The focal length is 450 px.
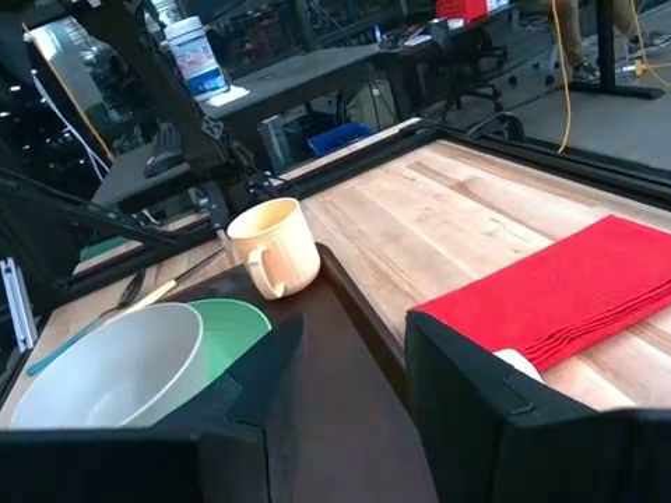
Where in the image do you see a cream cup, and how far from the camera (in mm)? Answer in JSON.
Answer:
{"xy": [273, 250], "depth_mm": 476}

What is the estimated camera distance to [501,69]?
3625mm

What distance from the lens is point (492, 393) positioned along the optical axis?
0.066 metres

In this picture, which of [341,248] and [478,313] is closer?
[478,313]

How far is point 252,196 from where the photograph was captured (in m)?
0.766

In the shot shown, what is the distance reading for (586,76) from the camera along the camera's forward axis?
329.3cm

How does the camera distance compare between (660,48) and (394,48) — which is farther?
(660,48)

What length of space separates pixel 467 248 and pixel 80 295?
2.038ft

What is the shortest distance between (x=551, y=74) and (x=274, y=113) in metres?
3.232

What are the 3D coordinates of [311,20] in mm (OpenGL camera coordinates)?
(-84, 775, -1508)

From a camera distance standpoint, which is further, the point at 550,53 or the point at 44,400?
the point at 550,53

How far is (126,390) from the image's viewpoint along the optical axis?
1.428ft

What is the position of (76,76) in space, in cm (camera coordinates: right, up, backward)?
(-201.0, 136.0, -337.1)

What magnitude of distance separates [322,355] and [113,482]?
1.257ft

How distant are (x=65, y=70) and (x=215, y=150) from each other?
348.8 cm

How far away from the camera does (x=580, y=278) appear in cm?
38.5

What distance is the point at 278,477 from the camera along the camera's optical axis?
6.8cm

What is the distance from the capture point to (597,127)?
105.00 inches
